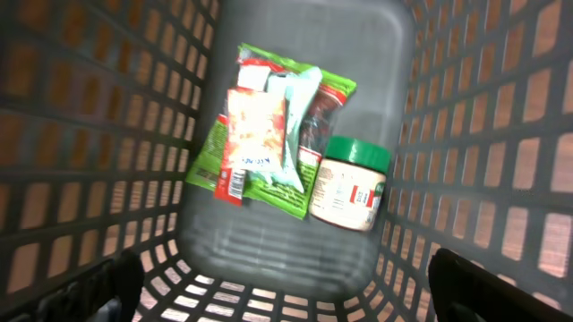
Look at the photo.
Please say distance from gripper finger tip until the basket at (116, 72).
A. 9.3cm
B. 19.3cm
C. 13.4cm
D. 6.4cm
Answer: B
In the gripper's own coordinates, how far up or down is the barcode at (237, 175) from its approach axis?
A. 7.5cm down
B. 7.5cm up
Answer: A
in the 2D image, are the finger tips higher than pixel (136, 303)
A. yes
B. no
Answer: A
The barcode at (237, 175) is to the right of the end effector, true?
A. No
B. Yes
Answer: A
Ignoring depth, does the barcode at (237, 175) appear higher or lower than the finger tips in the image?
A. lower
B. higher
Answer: B
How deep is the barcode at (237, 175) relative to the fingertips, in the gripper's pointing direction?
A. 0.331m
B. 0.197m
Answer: B
